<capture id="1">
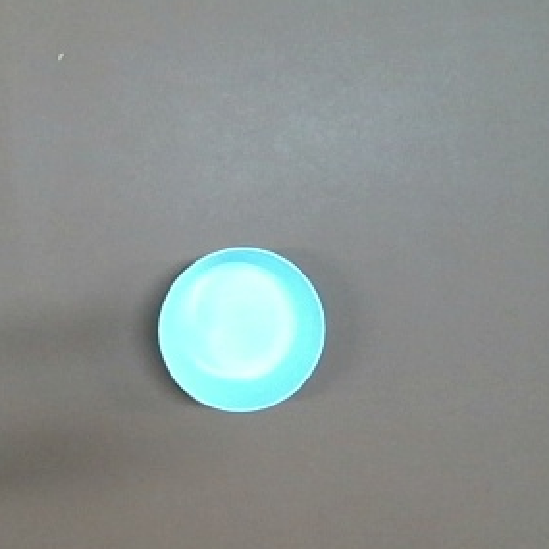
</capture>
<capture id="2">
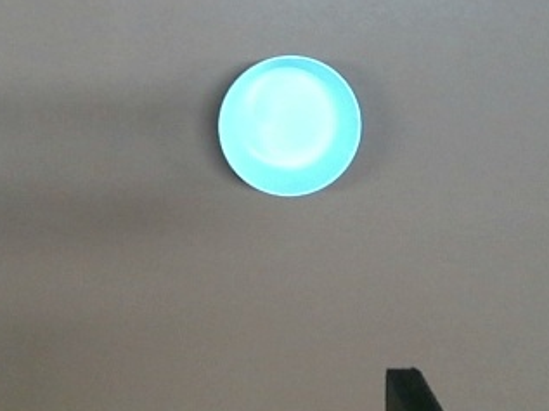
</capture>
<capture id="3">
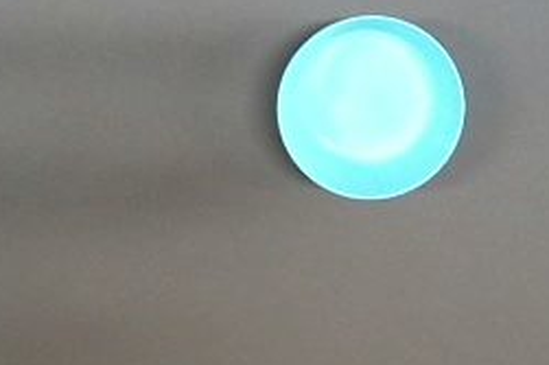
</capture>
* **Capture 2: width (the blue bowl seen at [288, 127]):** 5 inches
